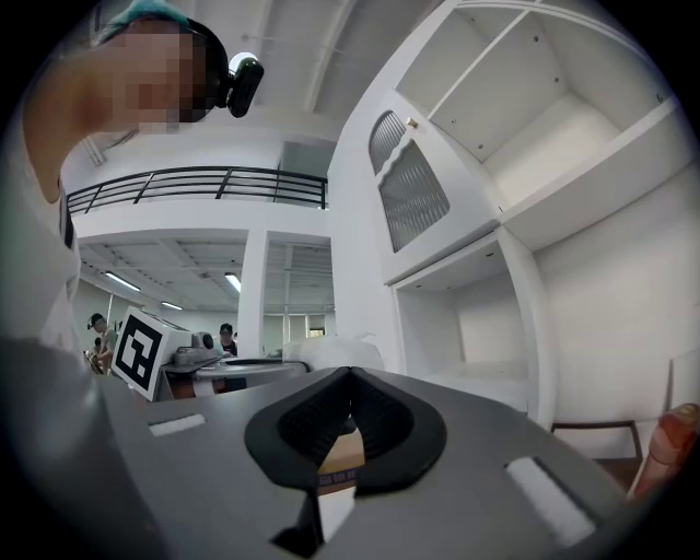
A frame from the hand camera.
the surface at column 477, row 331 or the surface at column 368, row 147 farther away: The surface at column 368, row 147
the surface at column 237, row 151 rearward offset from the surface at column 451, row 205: 214.7 cm
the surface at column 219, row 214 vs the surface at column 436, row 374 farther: The surface at column 219, row 214
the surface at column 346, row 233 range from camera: 148.4 cm
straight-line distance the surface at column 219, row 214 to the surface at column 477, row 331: 250.2 cm
